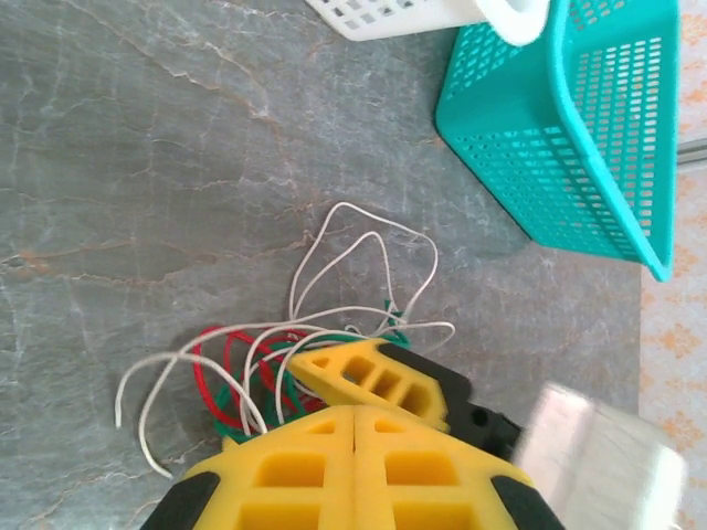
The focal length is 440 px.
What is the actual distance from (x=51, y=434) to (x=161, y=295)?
0.062m

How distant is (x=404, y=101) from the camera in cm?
30.2

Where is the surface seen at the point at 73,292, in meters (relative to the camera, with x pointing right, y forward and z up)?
(-0.102, 0.160, -0.010)

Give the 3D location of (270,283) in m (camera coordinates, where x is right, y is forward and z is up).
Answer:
(-0.039, 0.219, -0.009)

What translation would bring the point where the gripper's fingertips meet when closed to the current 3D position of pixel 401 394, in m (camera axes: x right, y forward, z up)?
(0.018, 0.064, -0.012)

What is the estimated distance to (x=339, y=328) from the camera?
248mm

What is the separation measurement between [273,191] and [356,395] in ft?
0.381

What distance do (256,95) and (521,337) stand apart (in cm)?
31.3

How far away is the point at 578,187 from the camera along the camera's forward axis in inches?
11.62

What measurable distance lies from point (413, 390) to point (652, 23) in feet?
1.778

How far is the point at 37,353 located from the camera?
0.496 ft

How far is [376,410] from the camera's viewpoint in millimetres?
87

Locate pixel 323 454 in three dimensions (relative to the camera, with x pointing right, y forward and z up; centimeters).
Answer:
(-0.4, 7.1, -3.1)

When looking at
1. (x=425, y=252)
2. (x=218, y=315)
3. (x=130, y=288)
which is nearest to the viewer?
(x=130, y=288)

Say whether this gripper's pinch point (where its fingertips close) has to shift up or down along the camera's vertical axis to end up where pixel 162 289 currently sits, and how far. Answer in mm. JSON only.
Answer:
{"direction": "up", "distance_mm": 25}

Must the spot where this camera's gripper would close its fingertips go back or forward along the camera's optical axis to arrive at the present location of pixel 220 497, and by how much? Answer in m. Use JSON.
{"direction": "back", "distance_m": 0.035}

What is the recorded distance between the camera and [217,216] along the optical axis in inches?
7.92

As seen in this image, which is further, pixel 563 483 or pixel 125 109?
pixel 125 109

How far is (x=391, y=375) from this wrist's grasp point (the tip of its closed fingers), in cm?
7.1

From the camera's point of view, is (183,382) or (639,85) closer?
(183,382)

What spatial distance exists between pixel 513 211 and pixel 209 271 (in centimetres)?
28.1

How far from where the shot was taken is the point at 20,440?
5.78 inches

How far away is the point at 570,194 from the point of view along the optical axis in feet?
1.017

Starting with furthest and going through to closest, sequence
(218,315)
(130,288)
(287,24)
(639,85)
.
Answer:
1. (639,85)
2. (287,24)
3. (218,315)
4. (130,288)

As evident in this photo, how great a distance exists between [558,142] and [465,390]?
182 millimetres

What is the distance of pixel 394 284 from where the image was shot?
284 mm

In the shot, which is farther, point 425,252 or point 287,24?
point 425,252
